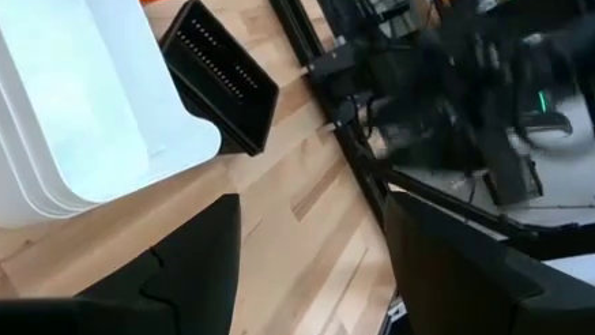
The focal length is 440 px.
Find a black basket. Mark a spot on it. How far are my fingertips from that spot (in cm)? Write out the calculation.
Where the fingertips would meet: at (313, 214), depth ≈ 11.0 cm
Black basket: at (221, 78), depth ≈ 54.6 cm
Forward = object depth − fingertip depth = 54.6 − 11.0 = 43.6 cm
Right of the fingertips ≈ -7.3 cm
Down from the fingertips ≈ -9.1 cm
Distance = √(forward² + right² + down²) = √(43.6² + (-7.3)² + (-9.1)²) = 45.1 cm
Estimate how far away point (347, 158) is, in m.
0.800
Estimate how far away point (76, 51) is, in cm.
39.4
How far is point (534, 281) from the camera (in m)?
0.062
